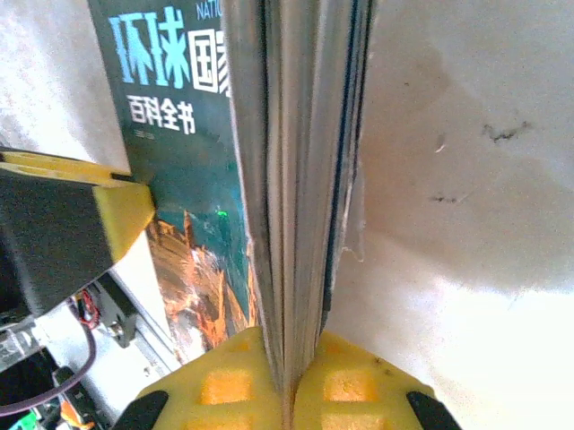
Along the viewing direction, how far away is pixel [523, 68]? approximately 0.072 m
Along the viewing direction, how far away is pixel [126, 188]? approximately 0.158 m
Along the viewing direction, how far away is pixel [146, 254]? approximately 0.231 m
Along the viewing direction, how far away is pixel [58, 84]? approximately 0.218 m
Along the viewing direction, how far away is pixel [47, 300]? approximately 0.142 m
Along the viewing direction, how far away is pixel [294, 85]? approximately 0.055 m
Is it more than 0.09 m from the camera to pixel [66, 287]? yes
